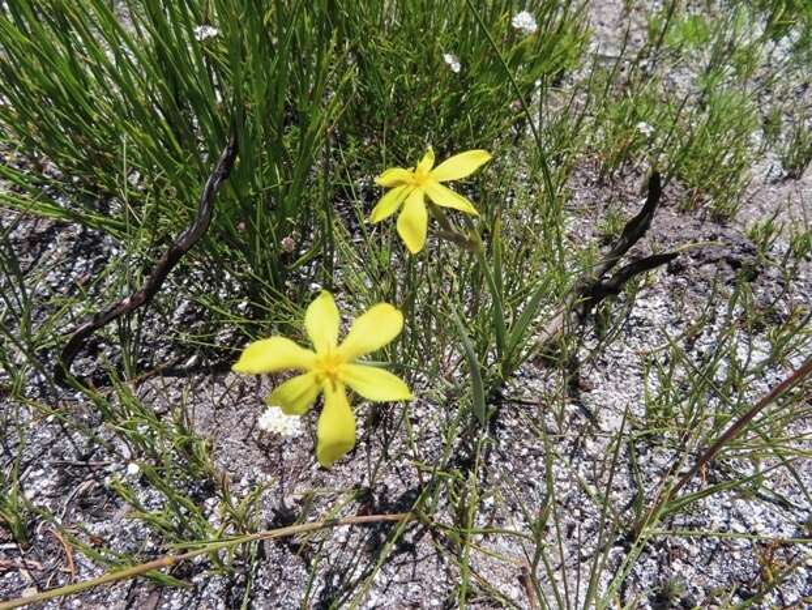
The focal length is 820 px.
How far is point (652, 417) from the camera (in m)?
0.28
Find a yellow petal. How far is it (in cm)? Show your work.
Pixel: (334, 426)
Edges: (329, 466), (338, 384)
Size in the image = sqrt((338 - 329)^2 + (466 - 384)^2) = 82 px
Actual size ≈ 2.0 cm
Distance from the camera = focal length * actual size / size in the image = 820 * 2.0 / 82 = 20.0 cm
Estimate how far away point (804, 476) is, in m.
0.28
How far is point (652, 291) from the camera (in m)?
0.33
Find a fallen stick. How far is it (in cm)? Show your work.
Pixel: (158, 269)
Edges: (56, 382), (236, 146)
Size in the image = sqrt((236 - 56)^2 + (382 - 146)^2) = 297 px
Actual size ≈ 9.2 cm
Distance from the camera = focal length * actual size / size in the image = 820 * 9.2 / 297 = 25.4 cm
